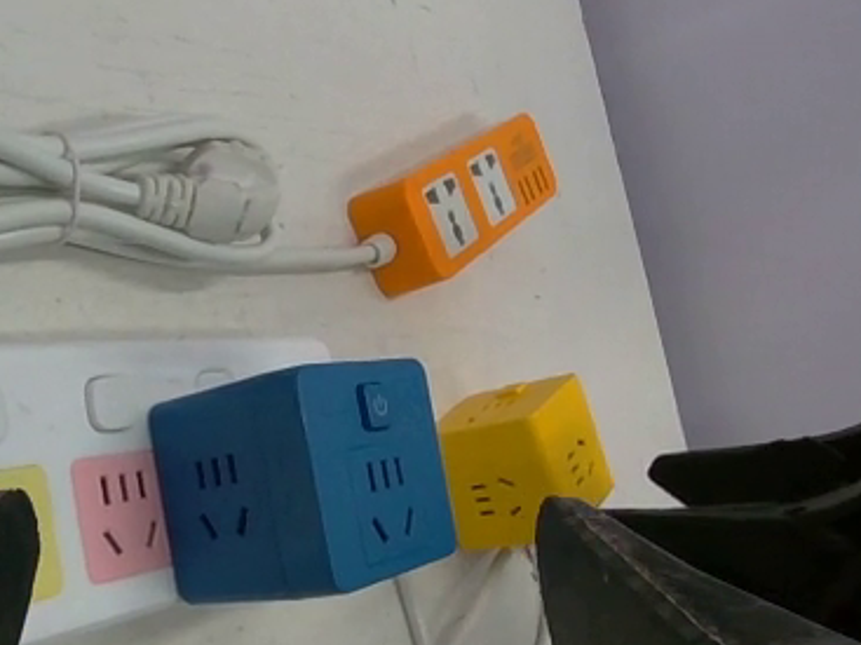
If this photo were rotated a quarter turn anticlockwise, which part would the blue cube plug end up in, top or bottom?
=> bottom
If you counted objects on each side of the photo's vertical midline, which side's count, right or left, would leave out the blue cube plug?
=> right
